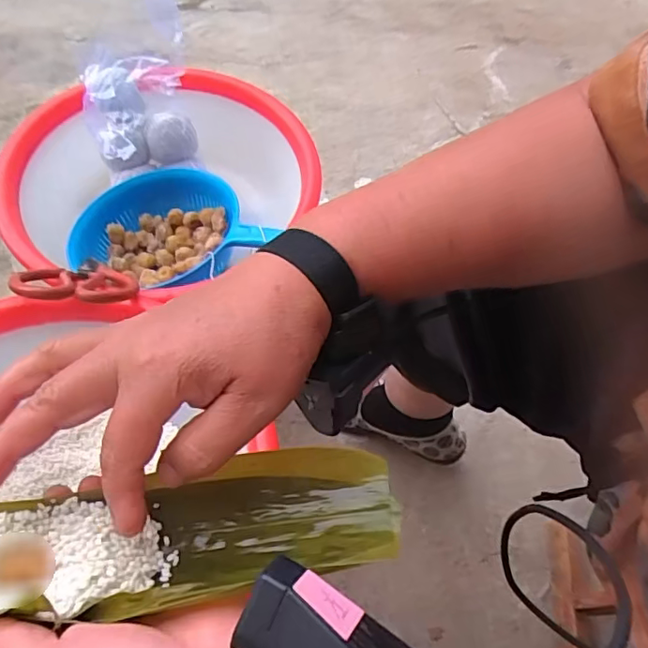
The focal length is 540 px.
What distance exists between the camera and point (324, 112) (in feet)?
4.725

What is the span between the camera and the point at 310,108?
4.789 feet

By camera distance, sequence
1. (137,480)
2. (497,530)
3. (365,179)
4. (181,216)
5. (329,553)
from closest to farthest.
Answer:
(137,480) → (329,553) → (181,216) → (497,530) → (365,179)

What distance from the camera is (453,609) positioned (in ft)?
2.319

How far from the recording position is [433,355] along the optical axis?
1.430 ft

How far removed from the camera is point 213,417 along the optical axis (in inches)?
9.00

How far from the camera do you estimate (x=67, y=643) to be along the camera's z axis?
0.211 meters

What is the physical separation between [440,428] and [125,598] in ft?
1.757

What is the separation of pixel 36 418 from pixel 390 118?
1404 mm

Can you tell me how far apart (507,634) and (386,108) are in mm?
1273

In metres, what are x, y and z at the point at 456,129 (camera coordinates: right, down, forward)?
(0.349, -0.517, 1.442)

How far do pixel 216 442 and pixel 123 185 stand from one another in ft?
1.791

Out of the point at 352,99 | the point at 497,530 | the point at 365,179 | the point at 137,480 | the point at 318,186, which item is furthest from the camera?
the point at 352,99

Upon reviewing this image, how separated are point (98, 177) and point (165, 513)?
0.664 metres

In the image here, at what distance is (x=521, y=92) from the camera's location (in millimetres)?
1612

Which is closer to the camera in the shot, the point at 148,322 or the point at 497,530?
the point at 148,322

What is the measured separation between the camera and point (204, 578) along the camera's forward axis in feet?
0.825

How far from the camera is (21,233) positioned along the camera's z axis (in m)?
0.564

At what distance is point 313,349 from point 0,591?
0.171m

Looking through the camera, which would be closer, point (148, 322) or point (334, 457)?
point (148, 322)

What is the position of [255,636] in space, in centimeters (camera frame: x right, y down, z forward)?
(-2.5, 11.2, 19.7)

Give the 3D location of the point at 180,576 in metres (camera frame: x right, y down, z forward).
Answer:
(-0.067, 0.118, 0.255)
